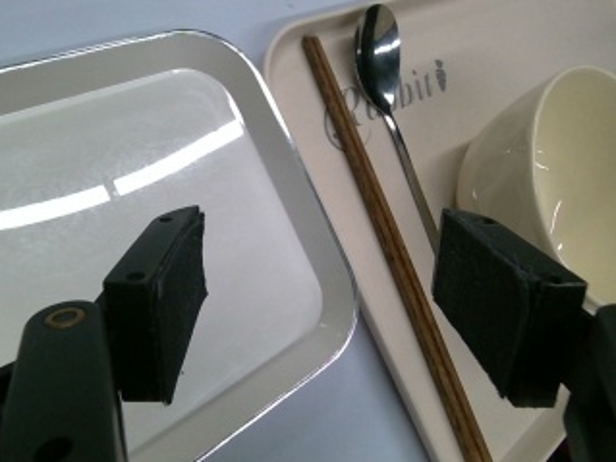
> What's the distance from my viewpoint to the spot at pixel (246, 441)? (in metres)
0.172 m
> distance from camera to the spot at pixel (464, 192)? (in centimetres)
23.1 cm
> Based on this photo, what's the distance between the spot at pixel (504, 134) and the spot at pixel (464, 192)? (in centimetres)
3.8 cm
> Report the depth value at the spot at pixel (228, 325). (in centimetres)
17.5 cm
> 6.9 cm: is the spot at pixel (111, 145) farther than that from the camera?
Yes
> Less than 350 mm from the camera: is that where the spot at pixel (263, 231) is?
Yes
